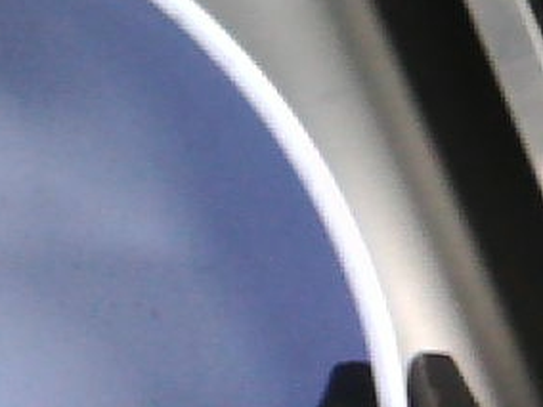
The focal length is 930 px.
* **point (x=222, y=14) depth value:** 280 mm
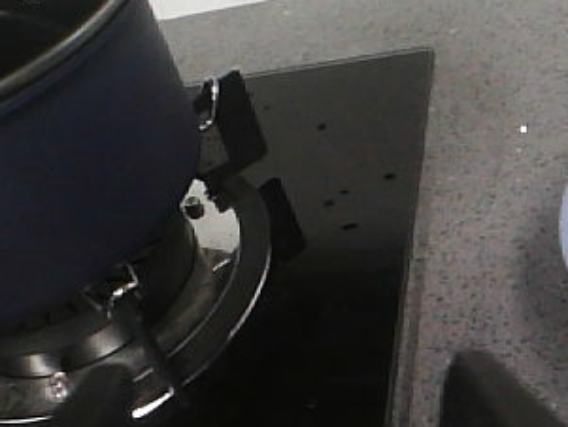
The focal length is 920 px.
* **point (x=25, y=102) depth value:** 276 mm
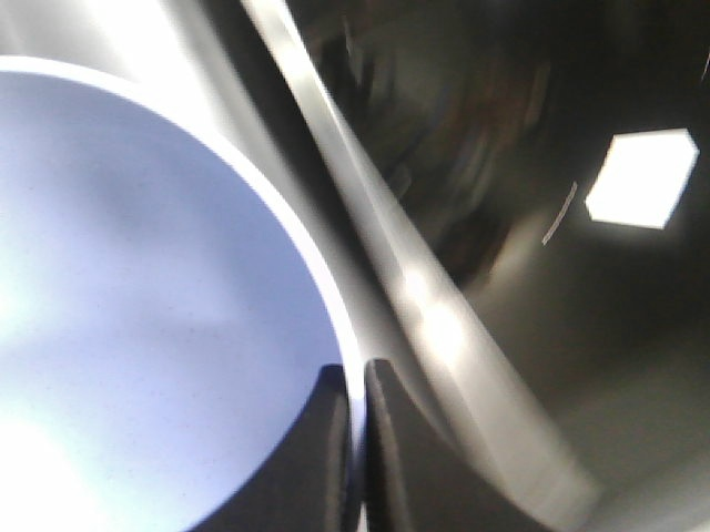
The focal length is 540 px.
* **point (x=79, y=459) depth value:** 179 mm
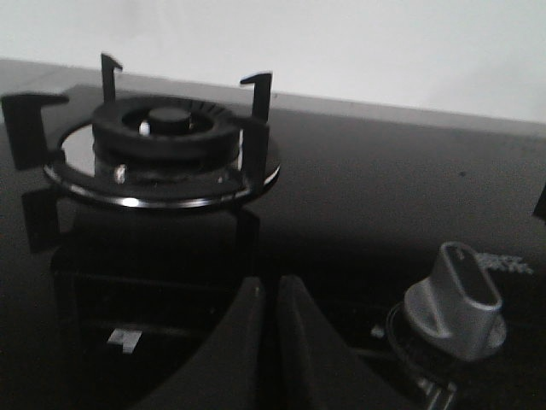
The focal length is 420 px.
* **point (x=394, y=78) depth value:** 583 mm
